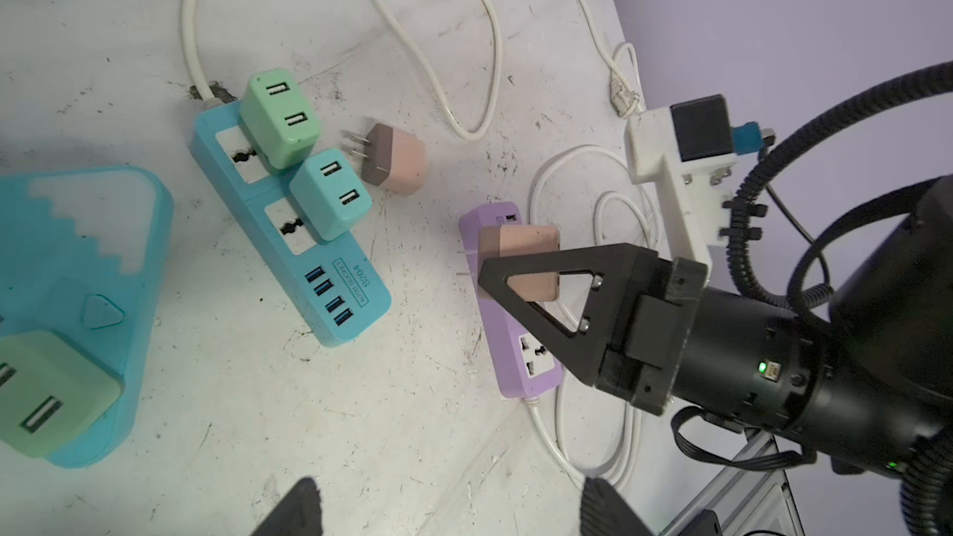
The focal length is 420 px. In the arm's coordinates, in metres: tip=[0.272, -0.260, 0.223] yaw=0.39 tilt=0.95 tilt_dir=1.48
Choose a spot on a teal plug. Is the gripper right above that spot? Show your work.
Teal plug: pixel (326, 186)
Going straight down, the gripper lands at: (274, 456)
Error right in the image: about -0.005 m (measured in the arm's xy plane; from this camera angle, the point appears right of the landing spot)
Error up in the image: about 0.136 m
Image right, in the arm's axes = (cos(yaw), sin(yaw)) = (cos(0.39), sin(0.39)) = (0.925, 0.380)
Image up, in the arm's axes = (-sin(yaw), cos(yaw)) = (-0.380, 0.925)
Move = error right * image right + error up * image up = -0.005 * (0.925, 0.380) + 0.136 * (-0.380, 0.925) = (-0.056, 0.124) m
New position = tip + move = (0.272, -0.260) + (-0.056, 0.124) = (0.216, -0.136) m
Length of the move = sqrt((-0.056)^2 + 0.124^2) = 0.136 m
Lined up (within 0.02 m)? 0.136 >= 0.02, so no
